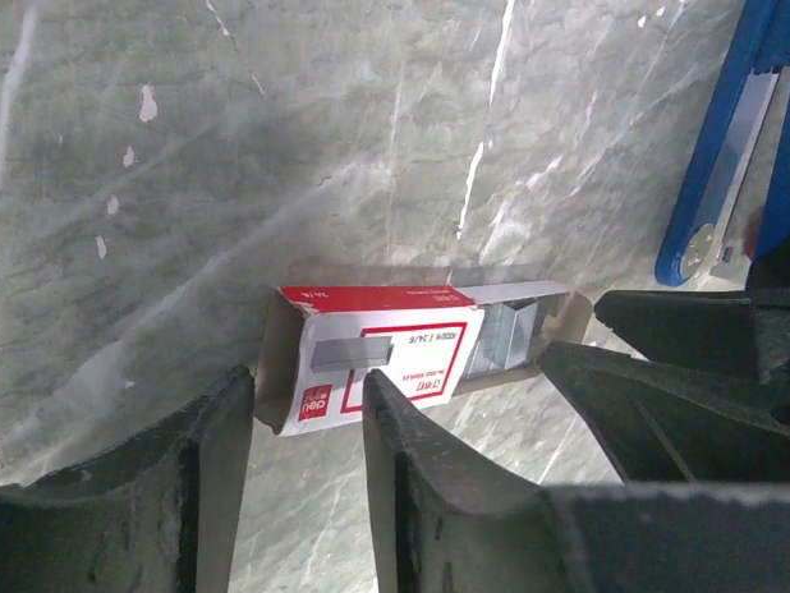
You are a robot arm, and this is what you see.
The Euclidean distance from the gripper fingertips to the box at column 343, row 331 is 0.7 in.
